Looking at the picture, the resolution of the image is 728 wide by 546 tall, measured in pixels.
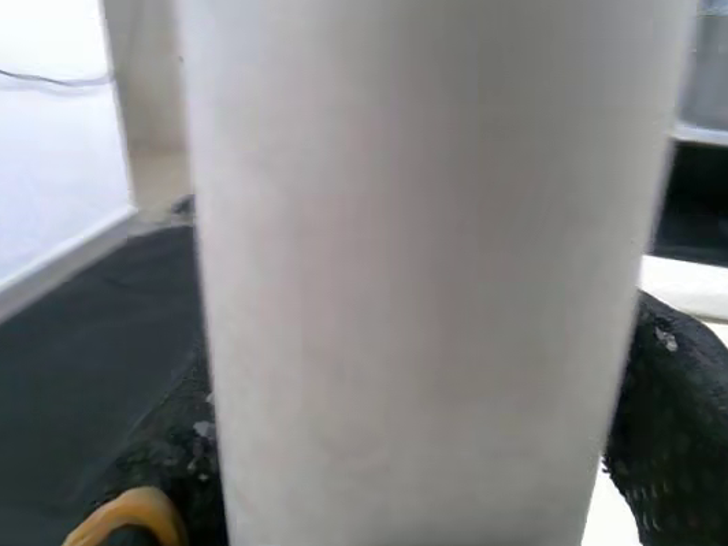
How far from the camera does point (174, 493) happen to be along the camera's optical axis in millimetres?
60

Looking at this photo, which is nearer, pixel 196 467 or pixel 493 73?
pixel 493 73

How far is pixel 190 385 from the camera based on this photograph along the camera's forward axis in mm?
71

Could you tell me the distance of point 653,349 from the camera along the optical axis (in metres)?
0.067

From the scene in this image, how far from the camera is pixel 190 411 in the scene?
67 millimetres

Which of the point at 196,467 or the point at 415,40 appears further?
the point at 196,467

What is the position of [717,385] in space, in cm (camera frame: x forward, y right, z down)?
(6.1, 4.0, 1.3)

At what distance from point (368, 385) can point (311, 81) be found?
0.089 ft

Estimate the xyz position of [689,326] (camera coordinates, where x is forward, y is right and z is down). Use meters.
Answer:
(0.070, 0.042, 0.007)

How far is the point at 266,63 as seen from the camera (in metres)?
0.045

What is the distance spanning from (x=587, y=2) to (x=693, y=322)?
0.049 meters

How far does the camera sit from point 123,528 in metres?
0.057

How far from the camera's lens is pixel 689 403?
61 mm

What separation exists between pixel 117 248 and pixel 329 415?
522 mm

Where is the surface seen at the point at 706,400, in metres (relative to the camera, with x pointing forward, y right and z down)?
(0.059, 0.038, 0.014)

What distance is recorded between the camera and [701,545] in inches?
2.35

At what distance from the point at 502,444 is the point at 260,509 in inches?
1.03

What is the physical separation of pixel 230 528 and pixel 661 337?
2.23 inches

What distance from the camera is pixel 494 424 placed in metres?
0.052
